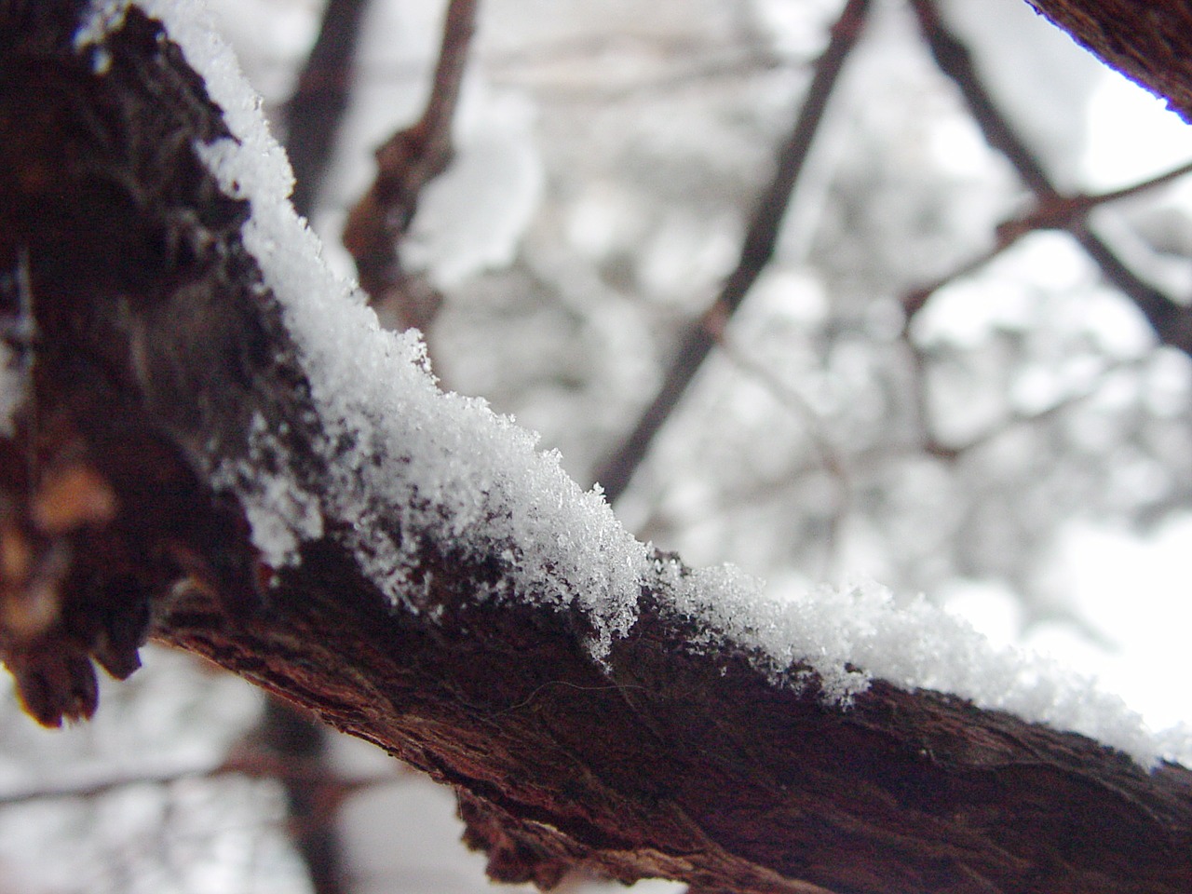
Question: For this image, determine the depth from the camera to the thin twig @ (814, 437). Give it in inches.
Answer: 7 in

